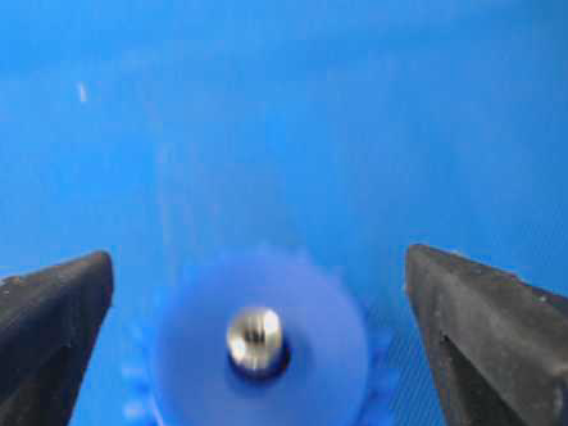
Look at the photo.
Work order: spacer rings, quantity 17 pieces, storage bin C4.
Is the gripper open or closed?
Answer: It is open.
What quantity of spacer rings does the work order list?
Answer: The work order lists 17 pieces.
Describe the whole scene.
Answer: A blurry blue toothed wheel, which looks like a gear, sits near the bottom of the view with a shiny metal peg at its centre. Two dark gripper fingers reach in from the lower left and lower right. The background is a plain blue surface.
Distance of the shaft at <254, 338> relative to the point at <51, 141>, in cm?
Answer: 11.1 cm
Tell me the distance from the viewpoint to the spot at <259, 385>. (in cm)
Answer: 17.5 cm
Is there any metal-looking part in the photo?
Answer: Yes, there is.
Identify whichever of the point at <78, 222> and the shaft at <254, 338> lies farther from the camera.
Answer: the point at <78, 222>
